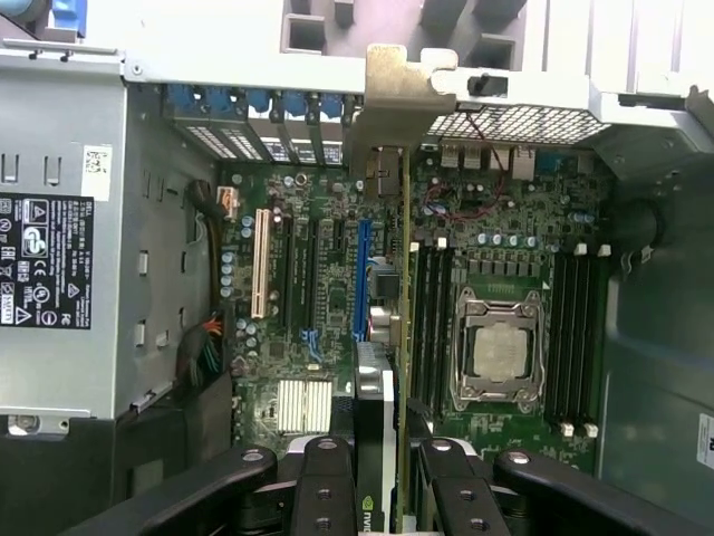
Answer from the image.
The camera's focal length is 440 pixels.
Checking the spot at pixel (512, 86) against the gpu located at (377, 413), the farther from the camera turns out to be the spot at pixel (512, 86).
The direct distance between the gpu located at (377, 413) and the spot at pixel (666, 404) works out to 27.0 centimetres.
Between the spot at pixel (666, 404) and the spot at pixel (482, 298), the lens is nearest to the spot at pixel (666, 404).
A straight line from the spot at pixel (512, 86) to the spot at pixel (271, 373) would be 27.0 centimetres long.
